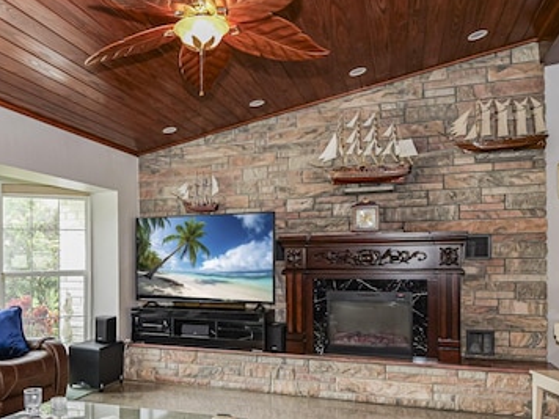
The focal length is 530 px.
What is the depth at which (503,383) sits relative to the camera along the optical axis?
14.6 feet

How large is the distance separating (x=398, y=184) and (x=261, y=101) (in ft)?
4.93

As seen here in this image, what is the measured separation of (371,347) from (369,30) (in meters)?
2.72

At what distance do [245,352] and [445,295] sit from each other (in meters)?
1.85

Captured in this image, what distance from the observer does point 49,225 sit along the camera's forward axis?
5.39 m

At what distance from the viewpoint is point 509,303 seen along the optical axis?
4.96 metres

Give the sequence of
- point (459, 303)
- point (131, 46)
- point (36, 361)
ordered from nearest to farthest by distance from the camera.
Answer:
point (131, 46)
point (36, 361)
point (459, 303)

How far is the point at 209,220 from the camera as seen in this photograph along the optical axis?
17.5 ft

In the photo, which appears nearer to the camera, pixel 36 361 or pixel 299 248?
pixel 36 361

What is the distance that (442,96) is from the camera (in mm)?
5249

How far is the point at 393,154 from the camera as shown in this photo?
16.7 feet

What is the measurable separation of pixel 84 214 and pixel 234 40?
366cm

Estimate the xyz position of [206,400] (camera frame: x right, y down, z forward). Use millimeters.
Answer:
(-646, 1686, 4483)

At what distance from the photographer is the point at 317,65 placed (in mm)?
4460

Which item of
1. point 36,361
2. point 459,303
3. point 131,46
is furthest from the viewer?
point 459,303

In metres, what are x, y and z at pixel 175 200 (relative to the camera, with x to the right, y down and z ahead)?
(-1.18, -0.10, 5.81)

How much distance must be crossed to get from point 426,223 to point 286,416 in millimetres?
2225

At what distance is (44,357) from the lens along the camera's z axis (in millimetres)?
3958

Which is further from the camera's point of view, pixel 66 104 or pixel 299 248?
pixel 299 248

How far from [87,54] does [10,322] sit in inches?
88.3

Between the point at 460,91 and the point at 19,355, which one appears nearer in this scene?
the point at 19,355

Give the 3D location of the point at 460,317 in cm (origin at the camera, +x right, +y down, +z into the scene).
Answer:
(158, 98, 493)

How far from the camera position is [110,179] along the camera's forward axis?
532cm
